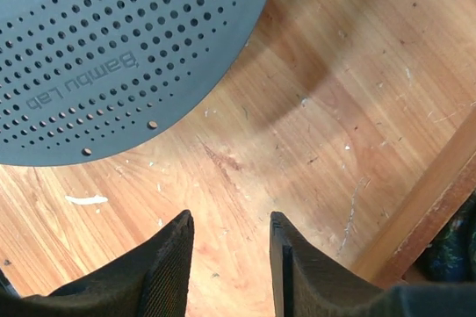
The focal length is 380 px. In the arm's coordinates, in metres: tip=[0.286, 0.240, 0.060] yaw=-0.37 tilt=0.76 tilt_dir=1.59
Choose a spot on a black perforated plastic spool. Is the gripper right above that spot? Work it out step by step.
Black perforated plastic spool: at (50, 59)
Where the gripper would land: (268, 194)
Offset right in the image ≈ -0.061 m
Offset up in the image ≈ 0.061 m
Image right, in the arm's axes = (cos(yaw), sin(yaw)) = (cos(-0.37), sin(-0.37)) = (0.932, -0.362)
Image up, in the arm's axes = (-sin(yaw), cos(yaw)) = (0.362, 0.932)
Move = offset right * image right + offset up * image up = -0.061 * (0.932, -0.362) + 0.061 * (0.362, 0.932) = (-0.035, 0.079) m
Goal = tip + move = (0.286, 0.240) + (-0.035, 0.079) = (0.251, 0.319) m
Length of the move = sqrt((-0.035)^2 + 0.079^2) = 0.086 m
Lined up (within 0.02 m)? 0.086 >= 0.02, so no
